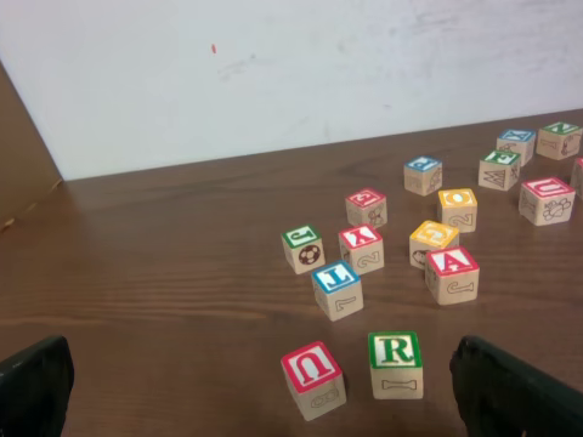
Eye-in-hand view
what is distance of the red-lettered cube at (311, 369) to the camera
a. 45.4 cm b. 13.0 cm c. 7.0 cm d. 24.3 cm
d

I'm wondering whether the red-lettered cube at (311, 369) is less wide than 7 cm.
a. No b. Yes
b

